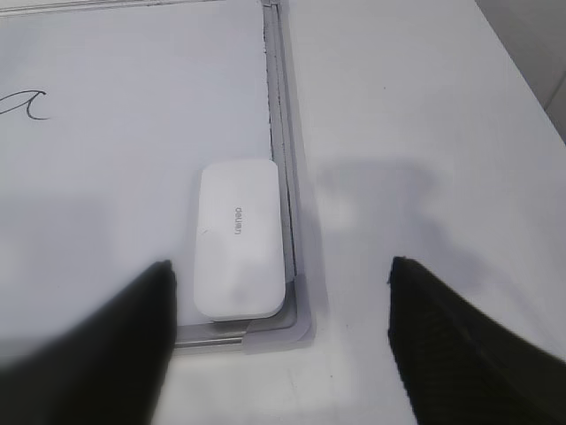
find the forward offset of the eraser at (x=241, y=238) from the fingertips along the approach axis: About 165 mm along the axis.
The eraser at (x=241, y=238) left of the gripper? yes
